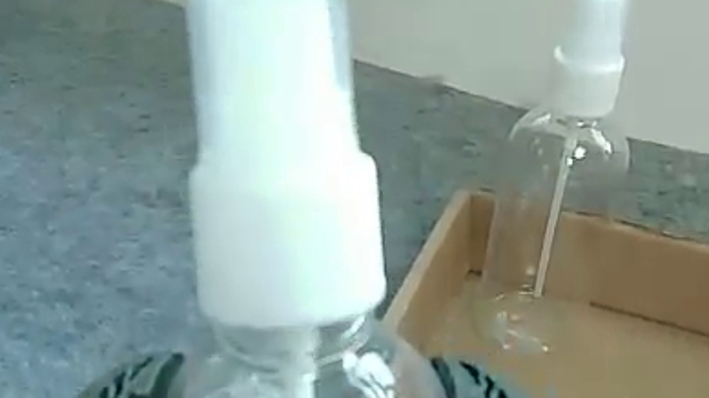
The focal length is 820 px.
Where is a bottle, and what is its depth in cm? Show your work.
Pixel: (565, 157)
Endpoints: (506, 145), (622, 180)
Apparent size = √((622 - 506)² + (180 - 145)²) = 121 px
Actual size ≈ 4.0 cm
Depth = focal length · actual size / apparent size = 820 · 4.0 / 121 = 27.1 cm
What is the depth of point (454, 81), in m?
0.510
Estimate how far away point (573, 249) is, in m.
0.292
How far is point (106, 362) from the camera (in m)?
0.303
